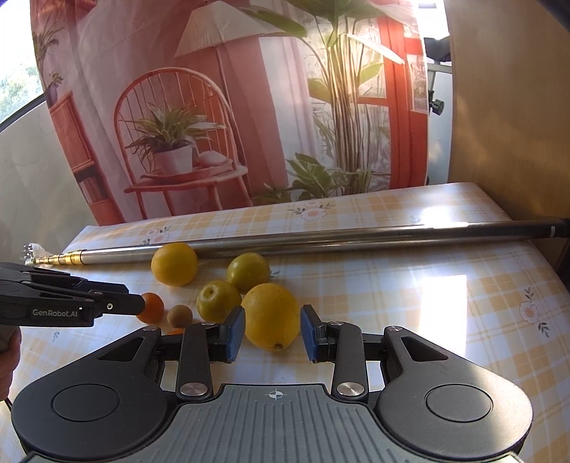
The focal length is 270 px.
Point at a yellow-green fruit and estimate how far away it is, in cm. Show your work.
Location: (271, 309)
Edges: (270, 283), (270, 350)
Size in the image = 350 - 283 = 67 px
True size: about 5.9 cm
Distance = focal length * true size / size in the image = 270 * 5.9 / 67 = 23.8 cm
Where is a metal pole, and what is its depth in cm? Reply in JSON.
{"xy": [460, 232], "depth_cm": 27.2}
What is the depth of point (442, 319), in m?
0.22
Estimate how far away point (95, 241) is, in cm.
50.2
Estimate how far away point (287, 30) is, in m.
0.46
